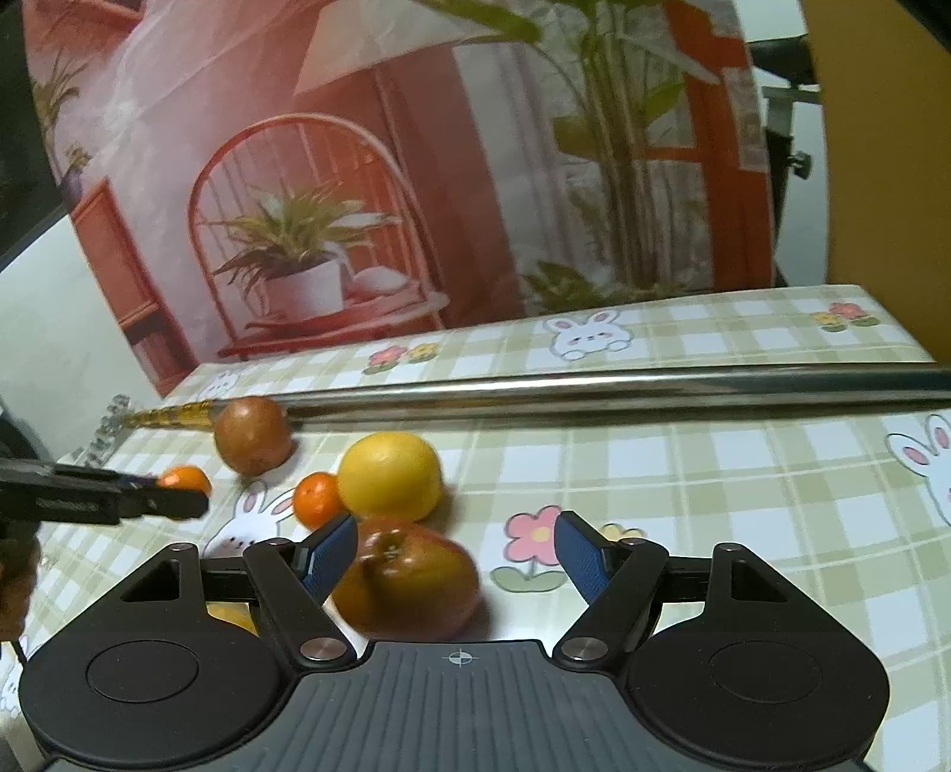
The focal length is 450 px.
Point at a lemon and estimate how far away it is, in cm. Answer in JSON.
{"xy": [387, 475], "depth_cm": 23.3}
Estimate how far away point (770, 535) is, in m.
0.17
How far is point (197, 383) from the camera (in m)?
0.58
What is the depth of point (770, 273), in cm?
50.0
